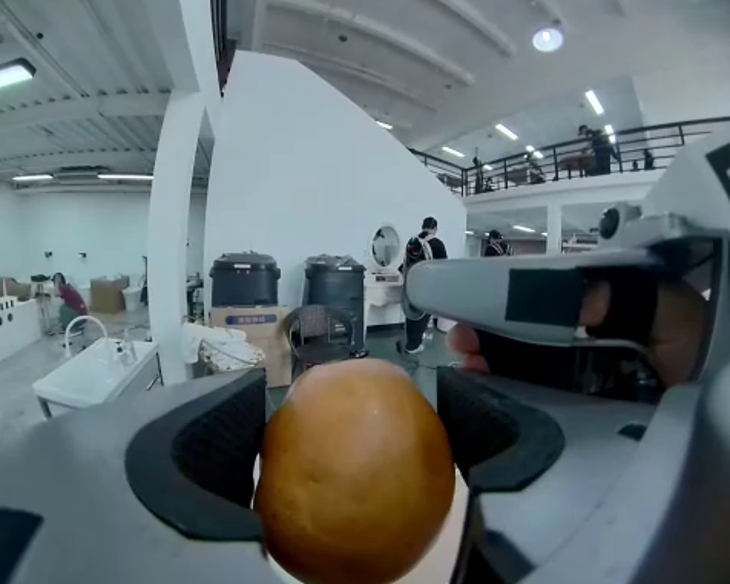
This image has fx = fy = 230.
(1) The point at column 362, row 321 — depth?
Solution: 228.3 cm
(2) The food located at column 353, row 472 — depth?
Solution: 9.8 cm
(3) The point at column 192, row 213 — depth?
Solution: 372.7 cm
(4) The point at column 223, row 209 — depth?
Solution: 206.9 cm
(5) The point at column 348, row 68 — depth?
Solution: 430.4 cm
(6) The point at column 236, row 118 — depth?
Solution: 189.7 cm
